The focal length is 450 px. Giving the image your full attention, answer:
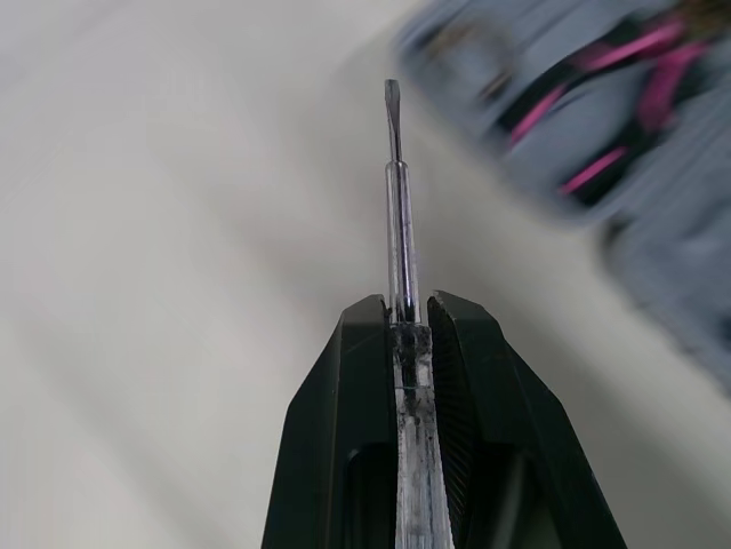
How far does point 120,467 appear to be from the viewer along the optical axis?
16.1 centimetres

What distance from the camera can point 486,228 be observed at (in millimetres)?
193

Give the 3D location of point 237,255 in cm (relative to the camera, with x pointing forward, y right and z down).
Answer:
(18.5, -5.7, -0.7)

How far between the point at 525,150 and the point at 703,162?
8.0 centimetres

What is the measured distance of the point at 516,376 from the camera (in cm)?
6.6

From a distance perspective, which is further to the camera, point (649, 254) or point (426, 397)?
point (649, 254)

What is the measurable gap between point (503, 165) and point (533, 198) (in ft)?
0.063

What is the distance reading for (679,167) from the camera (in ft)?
0.639

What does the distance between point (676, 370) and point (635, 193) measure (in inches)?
2.95

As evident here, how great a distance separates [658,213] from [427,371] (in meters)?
0.163

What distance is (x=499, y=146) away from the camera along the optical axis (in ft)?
0.636

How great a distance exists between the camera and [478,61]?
207 mm

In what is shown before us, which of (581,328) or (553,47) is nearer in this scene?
(581,328)

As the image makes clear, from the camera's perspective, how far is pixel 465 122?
0.638 feet

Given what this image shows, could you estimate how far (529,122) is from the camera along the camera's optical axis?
0.656 feet

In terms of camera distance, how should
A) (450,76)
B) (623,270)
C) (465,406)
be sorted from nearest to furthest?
(465,406), (623,270), (450,76)

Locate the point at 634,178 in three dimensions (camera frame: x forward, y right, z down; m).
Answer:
(0.193, 0.112, -0.040)
